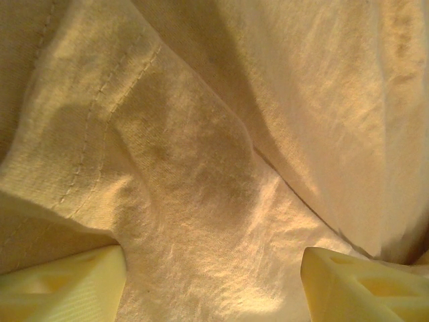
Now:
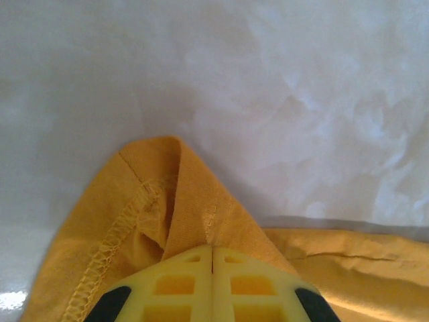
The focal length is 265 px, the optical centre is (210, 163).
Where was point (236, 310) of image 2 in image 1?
on the gripper
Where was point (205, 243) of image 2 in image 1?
moved
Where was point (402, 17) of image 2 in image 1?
out of view
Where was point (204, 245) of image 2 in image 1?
moved
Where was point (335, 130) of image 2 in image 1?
out of view
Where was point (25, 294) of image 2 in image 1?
out of view
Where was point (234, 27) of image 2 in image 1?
out of view
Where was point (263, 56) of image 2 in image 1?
out of view
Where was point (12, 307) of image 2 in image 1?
out of view
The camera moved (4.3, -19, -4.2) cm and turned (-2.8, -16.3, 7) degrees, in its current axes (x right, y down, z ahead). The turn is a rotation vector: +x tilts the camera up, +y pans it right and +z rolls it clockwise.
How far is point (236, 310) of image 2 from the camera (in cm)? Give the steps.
Match in image 1: it moves with the camera, so can't triangulate
Depth by eye ≈ 5.8 cm
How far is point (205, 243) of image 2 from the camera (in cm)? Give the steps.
Match in image 1: it moved, so can't triangulate
Depth by eye ≈ 8.9 cm
